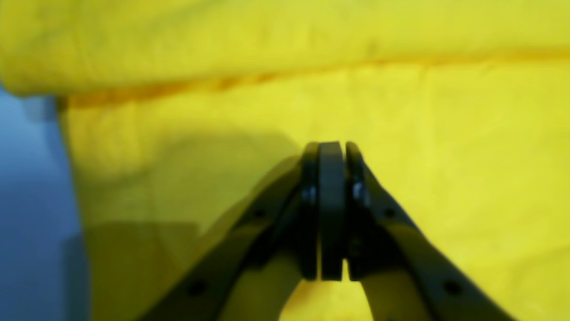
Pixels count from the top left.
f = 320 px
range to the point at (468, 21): 12.0 cm
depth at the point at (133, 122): 12.5 cm
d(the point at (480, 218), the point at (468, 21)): 8.1 cm
